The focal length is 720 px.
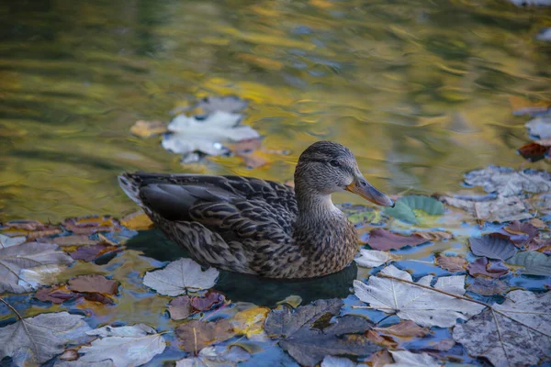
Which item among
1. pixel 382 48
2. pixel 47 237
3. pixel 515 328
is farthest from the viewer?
pixel 382 48

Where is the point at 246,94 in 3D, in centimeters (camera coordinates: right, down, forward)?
(-32, -98, 788)

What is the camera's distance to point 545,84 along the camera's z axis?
823cm

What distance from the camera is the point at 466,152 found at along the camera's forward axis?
694 centimetres

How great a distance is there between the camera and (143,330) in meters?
4.57

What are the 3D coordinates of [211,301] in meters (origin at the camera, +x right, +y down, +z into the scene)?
(-0.43, 0.80, 4.90)

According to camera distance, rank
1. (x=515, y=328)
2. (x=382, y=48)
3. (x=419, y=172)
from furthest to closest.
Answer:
(x=382, y=48) → (x=419, y=172) → (x=515, y=328)

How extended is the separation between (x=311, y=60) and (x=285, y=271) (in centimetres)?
404

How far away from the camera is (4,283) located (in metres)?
5.01

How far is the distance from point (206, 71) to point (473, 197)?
359 cm

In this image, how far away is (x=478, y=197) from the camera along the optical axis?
6.25m

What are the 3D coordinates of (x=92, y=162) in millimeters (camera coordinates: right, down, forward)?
(-1690, -191, 6629)

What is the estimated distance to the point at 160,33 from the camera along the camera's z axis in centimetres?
917

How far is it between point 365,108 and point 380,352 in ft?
12.4

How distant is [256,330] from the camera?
4.65 m

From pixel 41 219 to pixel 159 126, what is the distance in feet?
5.73

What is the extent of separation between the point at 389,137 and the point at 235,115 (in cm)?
157

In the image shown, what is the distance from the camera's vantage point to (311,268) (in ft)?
17.4

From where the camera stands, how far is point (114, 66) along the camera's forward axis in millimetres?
8336

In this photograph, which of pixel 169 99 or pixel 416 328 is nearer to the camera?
pixel 416 328

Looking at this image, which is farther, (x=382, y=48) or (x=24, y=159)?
(x=382, y=48)

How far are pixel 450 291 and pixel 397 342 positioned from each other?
663 mm

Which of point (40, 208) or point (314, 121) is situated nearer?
point (40, 208)
